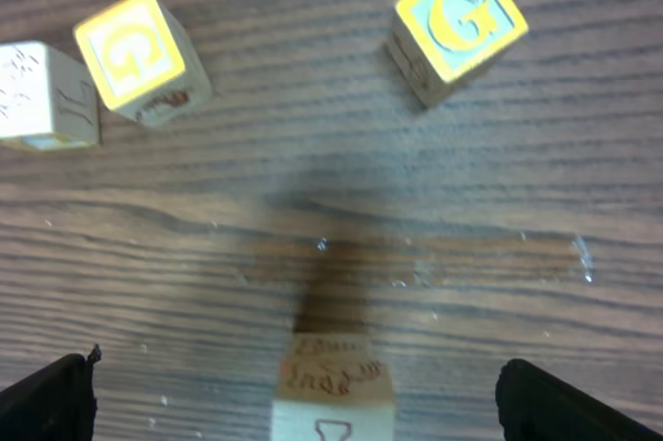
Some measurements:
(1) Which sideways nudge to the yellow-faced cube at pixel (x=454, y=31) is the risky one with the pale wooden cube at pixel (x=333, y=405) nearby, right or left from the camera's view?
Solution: Left.
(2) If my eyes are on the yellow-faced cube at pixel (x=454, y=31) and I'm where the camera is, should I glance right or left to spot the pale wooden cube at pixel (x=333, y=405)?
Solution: Left.
